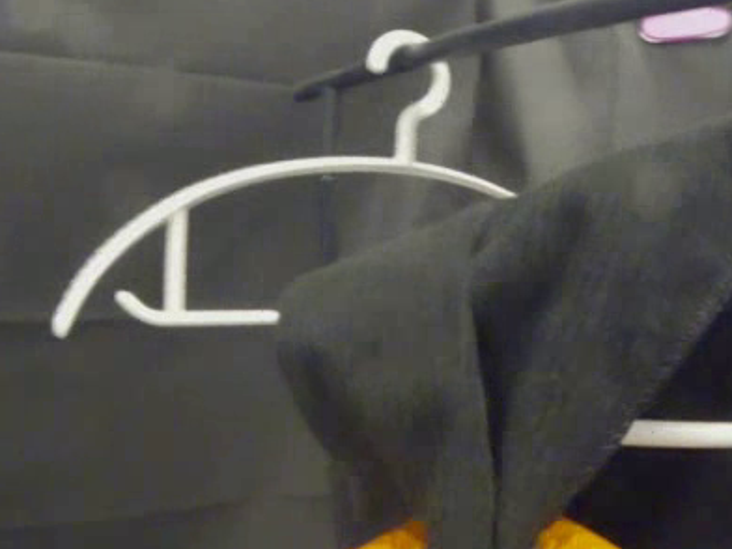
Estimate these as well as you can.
- camera depth of the surface at <437, 497>: 5.0 inches
- the surface at <561, 45> behind the surface at <282, 94> (depth): 5.5 inches
- the surface at <247, 374> compared to the surface at <482, 83>, nearer: The surface at <247, 374>
- the surface at <25, 473> distance from viewpoint: 28.5 inches
- the surface at <27, 228> camera distance: 28.3 inches
